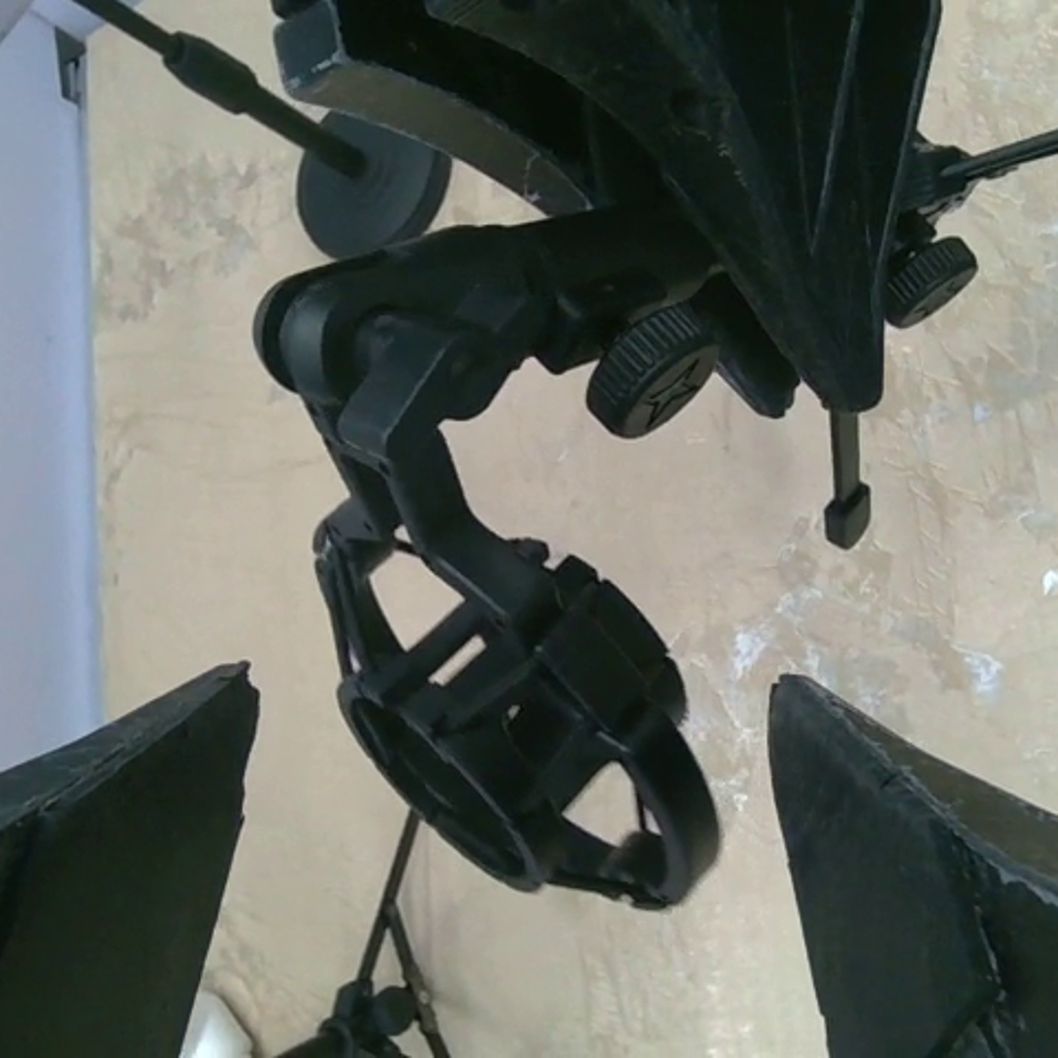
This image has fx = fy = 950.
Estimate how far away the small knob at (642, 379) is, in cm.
14.1
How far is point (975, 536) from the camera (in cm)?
40.2
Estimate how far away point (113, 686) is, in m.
0.65
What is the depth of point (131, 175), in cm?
69.4
